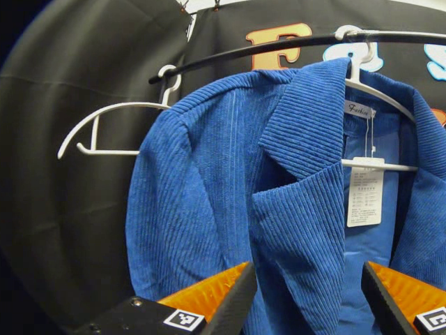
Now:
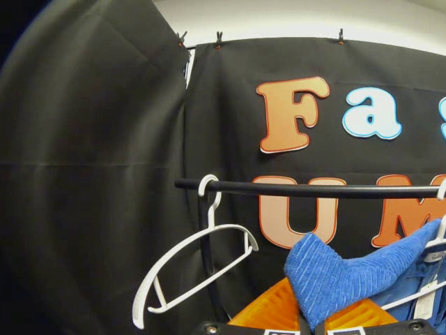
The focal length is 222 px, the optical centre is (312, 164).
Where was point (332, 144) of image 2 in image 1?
hidden
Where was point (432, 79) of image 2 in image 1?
[419, 26]
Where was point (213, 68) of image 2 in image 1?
[211, 25]
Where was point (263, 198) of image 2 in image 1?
hidden
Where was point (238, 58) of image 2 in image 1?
[232, 15]
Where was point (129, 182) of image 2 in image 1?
[127, 110]
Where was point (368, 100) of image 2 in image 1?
hidden
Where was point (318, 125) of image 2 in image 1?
[299, 61]
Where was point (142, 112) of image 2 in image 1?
[145, 58]
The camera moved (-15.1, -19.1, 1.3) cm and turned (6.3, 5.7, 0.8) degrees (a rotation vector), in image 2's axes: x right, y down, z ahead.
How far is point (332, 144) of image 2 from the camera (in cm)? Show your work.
In image 1: hidden, so can't triangulate
Estimated depth ~ 76.2 cm
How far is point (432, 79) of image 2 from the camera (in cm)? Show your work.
In image 1: (419, 26)
Lens distortion: too large to triangulate
Estimated depth ~ 81.5 cm
